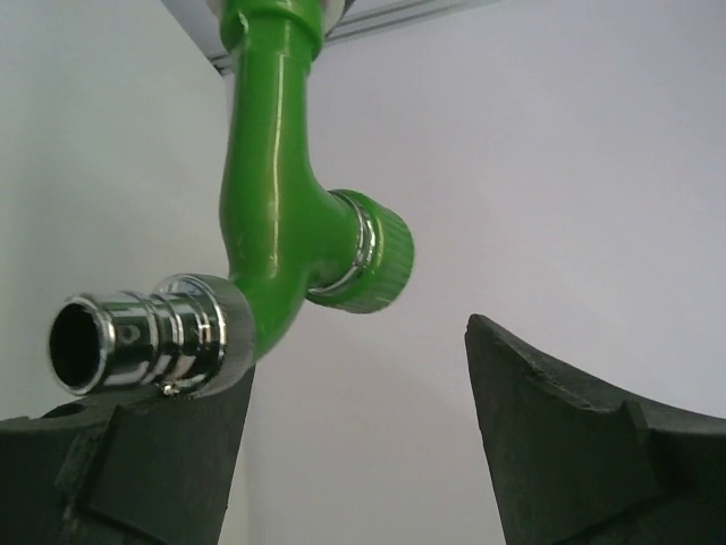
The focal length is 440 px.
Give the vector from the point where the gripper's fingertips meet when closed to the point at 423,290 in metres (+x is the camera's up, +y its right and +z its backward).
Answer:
(-0.013, 0.097, -0.595)

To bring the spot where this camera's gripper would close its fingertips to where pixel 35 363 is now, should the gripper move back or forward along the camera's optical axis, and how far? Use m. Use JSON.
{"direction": "forward", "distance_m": 0.235}

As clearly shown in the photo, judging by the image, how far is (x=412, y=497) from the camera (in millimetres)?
680

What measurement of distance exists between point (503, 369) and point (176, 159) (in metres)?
0.669

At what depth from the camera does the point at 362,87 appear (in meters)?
0.856

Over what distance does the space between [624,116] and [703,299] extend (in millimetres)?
312

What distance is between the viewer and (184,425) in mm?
89

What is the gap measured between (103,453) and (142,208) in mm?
574

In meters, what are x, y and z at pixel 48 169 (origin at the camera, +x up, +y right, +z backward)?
(0.101, -0.315, -0.433)

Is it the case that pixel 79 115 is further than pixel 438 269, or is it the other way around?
pixel 438 269

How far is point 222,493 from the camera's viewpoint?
11.4cm

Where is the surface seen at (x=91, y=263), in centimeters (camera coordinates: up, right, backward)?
(0.9, -29.2, -46.6)

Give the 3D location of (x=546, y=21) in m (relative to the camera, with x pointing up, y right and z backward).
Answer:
(0.452, 0.324, -0.791)

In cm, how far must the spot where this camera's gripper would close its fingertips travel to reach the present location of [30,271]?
38.9

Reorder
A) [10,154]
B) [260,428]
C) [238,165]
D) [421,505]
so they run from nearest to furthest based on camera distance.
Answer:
[238,165] → [10,154] → [421,505] → [260,428]

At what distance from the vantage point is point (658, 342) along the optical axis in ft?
2.102

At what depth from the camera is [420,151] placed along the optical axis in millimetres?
799

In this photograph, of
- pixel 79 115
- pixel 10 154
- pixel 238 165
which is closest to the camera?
pixel 238 165

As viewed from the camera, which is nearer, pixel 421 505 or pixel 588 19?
pixel 421 505

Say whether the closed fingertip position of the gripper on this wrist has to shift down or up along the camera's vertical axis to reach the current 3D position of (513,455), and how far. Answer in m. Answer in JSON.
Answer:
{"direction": "down", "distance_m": 0.027}

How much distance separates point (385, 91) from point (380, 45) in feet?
0.343

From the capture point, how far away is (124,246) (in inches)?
20.52

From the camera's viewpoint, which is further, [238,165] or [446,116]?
[446,116]

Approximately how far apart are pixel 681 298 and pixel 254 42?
2.400 ft

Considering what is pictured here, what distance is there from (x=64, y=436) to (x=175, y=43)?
819 millimetres

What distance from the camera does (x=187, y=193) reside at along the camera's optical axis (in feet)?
2.235

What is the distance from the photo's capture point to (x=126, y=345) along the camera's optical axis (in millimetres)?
74
